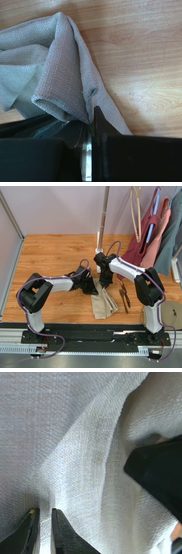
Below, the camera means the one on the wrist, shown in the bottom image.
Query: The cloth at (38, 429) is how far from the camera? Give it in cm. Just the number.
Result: 10.8
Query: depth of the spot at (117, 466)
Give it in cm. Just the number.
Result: 15.2
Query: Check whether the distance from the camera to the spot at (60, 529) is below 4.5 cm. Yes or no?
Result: No
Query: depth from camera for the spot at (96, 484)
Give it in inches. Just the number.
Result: 6.0
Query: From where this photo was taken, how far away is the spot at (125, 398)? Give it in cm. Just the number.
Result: 13.1
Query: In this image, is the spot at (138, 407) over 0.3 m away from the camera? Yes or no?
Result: No
